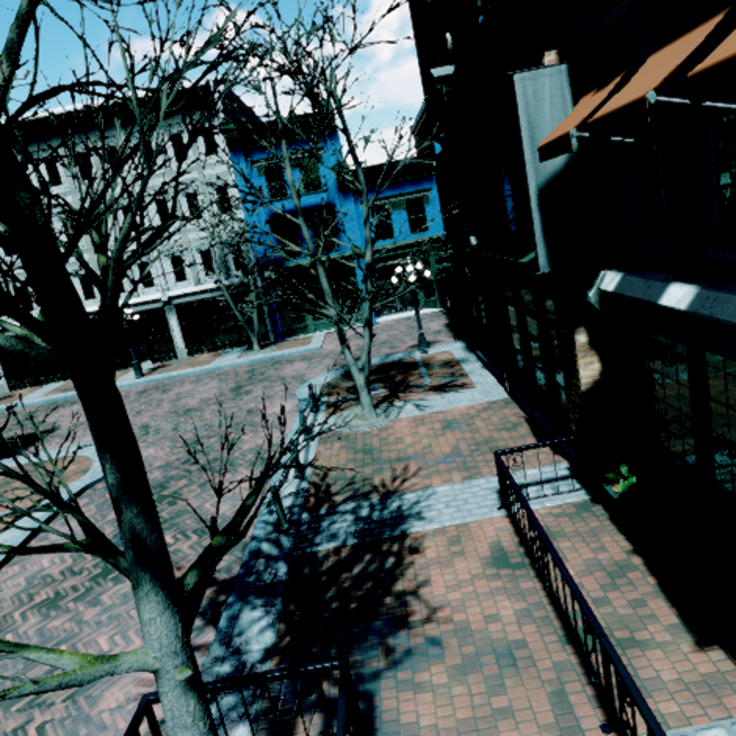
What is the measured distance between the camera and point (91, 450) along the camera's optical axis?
53.7ft

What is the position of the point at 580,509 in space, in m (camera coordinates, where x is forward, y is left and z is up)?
(8.33, -3.44, -2.25)

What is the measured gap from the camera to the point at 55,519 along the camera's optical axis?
12253mm

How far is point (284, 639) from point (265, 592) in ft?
3.44

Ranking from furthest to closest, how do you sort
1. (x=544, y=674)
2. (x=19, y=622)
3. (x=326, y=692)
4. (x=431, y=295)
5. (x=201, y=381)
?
(x=431, y=295)
(x=201, y=381)
(x=19, y=622)
(x=326, y=692)
(x=544, y=674)

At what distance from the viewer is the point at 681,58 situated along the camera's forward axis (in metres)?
3.90

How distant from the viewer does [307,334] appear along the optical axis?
27000mm

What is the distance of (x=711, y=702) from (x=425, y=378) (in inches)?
454

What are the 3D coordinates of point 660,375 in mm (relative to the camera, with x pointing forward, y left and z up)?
(6970, -4083, -69)

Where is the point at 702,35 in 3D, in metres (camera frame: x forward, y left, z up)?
(3.89, -2.81, 2.80)

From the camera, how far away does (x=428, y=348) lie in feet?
62.8

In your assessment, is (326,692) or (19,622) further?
(19,622)

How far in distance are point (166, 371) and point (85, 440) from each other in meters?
8.11

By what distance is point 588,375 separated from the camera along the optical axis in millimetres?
8090

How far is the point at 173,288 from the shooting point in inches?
1058

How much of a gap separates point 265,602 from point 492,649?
3.36 m

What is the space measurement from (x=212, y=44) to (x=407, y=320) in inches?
984

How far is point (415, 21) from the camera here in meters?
15.3

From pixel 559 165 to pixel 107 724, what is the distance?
935 centimetres

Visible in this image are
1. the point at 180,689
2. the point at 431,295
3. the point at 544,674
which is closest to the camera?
the point at 180,689

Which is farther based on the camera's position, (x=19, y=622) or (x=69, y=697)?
(x=19, y=622)

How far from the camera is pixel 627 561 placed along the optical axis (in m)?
7.08

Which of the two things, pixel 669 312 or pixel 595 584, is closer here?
pixel 669 312
